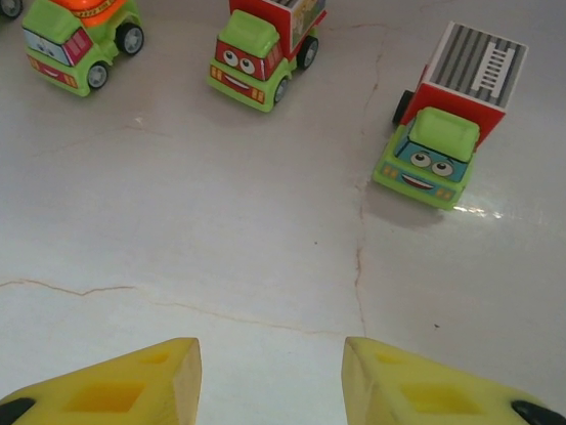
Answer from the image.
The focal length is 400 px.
> Is pixel (510, 303) or is pixel (313, 160) the farther one from the camera?
A: pixel (510, 303) B: pixel (313, 160)
B
> Is pixel (482, 321) or is pixel (410, 359) the farther one from the camera?
A: pixel (410, 359) B: pixel (482, 321)
B
> Is pixel (372, 29) or is the orange-topped car located at (80, 26) the farther one from the camera?
A: pixel (372, 29) B: the orange-topped car located at (80, 26)
A
> Is pixel (315, 322) or is pixel (199, 113) the farther one from the camera?
A: pixel (199, 113) B: pixel (315, 322)
A
